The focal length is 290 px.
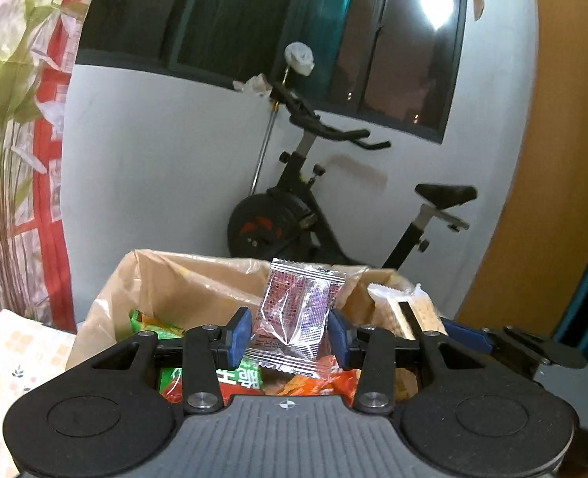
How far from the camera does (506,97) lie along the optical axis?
907mm

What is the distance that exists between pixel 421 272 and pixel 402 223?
24.2cm

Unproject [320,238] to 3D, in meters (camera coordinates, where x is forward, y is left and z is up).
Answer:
(1.238, -0.112, 0.003)

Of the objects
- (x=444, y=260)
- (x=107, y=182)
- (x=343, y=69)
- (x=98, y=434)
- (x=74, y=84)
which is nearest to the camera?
(x=98, y=434)

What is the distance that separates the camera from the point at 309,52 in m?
1.41

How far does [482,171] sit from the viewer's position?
1040mm

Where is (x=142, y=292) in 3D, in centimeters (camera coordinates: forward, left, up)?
(23.8, 13.9, -4.9)

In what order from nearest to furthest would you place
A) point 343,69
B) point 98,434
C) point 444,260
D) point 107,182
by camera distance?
point 98,434, point 107,182, point 444,260, point 343,69

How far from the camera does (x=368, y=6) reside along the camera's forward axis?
4.117 ft

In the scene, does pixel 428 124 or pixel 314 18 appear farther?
pixel 314 18

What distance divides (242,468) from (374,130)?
4.636 ft

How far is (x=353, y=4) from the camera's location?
52.28 inches

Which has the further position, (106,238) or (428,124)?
(428,124)

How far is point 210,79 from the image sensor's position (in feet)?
3.87

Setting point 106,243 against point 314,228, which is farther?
point 314,228

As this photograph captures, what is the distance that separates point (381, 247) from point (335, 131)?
0.63 m

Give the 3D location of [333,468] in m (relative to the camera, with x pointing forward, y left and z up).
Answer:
(0.039, -0.007, -0.041)

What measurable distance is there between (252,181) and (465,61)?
1293mm

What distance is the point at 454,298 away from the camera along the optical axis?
1.17m

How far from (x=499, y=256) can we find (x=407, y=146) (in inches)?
29.82

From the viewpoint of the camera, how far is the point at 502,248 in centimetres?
60.6

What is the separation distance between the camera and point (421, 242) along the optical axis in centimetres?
102.5

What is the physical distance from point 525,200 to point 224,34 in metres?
1.46
